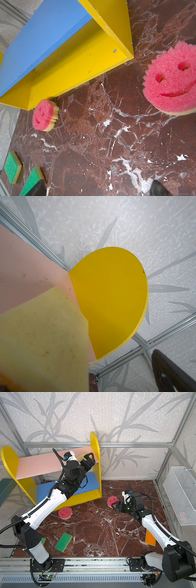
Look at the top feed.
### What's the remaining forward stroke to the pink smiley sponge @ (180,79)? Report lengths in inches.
Counting only the direction the gripper points, the pink smiley sponge @ (180,79) is ahead of the jaw tips by 5.4 in.

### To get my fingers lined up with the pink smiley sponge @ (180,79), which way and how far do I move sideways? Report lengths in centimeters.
Taken left-right from the claw, the pink smiley sponge @ (180,79) is located 12.9 cm to the right.

